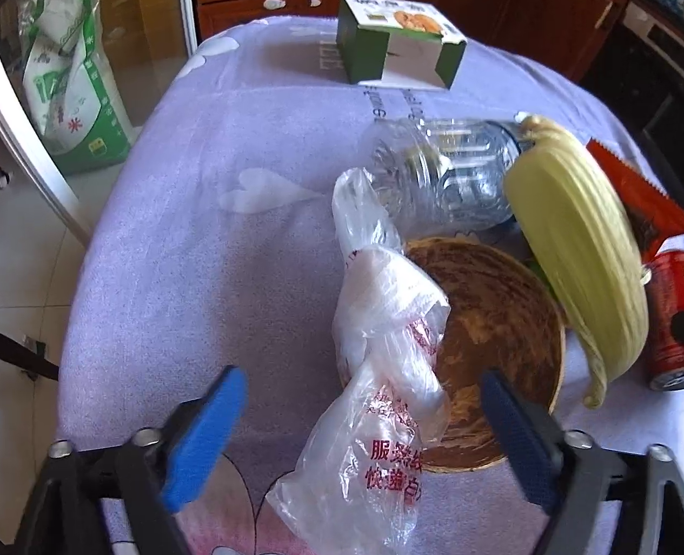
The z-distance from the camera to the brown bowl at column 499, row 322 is 15.7 cm.
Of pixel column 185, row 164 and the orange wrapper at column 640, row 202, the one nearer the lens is the orange wrapper at column 640, row 202.
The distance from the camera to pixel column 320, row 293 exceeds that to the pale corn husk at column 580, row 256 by 4.7 cm.
